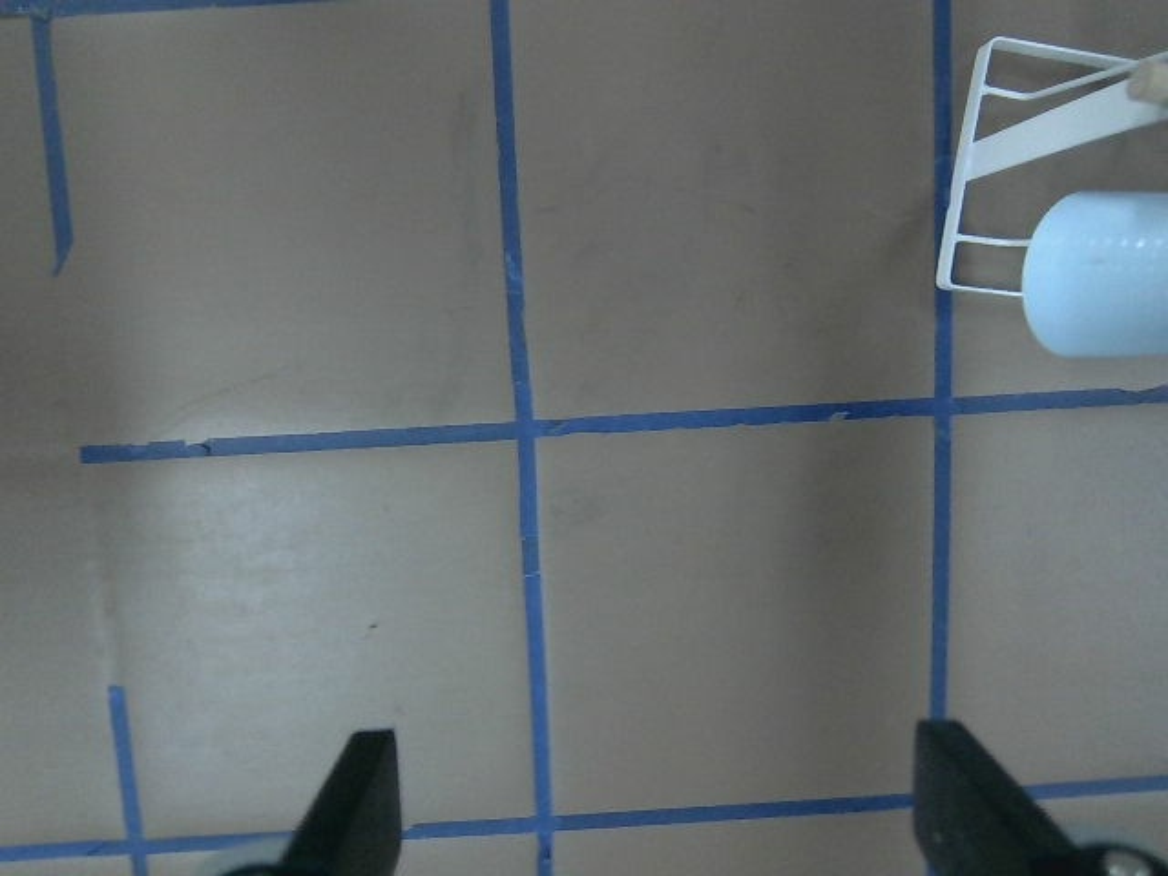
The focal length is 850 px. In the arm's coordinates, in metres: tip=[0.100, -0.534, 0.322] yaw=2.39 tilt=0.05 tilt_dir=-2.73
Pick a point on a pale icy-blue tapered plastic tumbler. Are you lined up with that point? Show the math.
Pale icy-blue tapered plastic tumbler: at (1103, 274)
Where the gripper would land: (600, 500)
Gap right in the image ≈ 0.210 m
Gap up in the image ≈ 0.109 m
Image right, in the arm's axes = (cos(yaw), sin(yaw)) = (cos(2.39), sin(2.39)) = (-0.731, 0.683)
Image up, in the arm's axes = (-sin(yaw), cos(yaw)) = (-0.683, -0.731)
Move = gap right * image right + gap up * image up = 0.210 * (-0.731, 0.683) + 0.109 * (-0.683, -0.731) = (-0.228, 0.064) m
New position = tip + move = (0.100, -0.534) + (-0.228, 0.064) = (-0.128, -0.470) m
Distance to move = sqrt((-0.228)^2 + 0.064^2) = 0.237 m
Lined up (within 0.02 m)? 0.237 >= 0.02, so no
